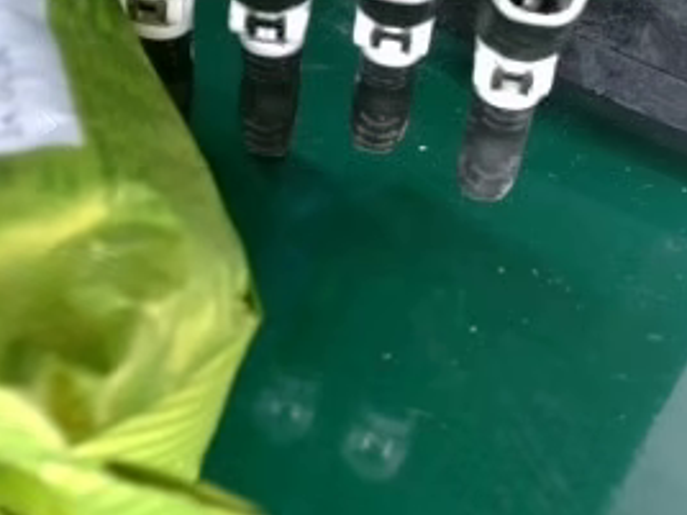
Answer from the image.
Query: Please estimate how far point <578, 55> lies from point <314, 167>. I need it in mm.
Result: 82 millimeters.
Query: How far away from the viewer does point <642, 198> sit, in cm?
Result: 22.4 centimeters.
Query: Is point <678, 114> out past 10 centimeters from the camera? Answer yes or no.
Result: Yes.
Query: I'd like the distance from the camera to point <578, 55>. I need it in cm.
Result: 23.6 centimeters.
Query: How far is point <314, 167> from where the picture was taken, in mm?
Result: 200 millimeters.
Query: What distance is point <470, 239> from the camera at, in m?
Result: 0.191 meters.
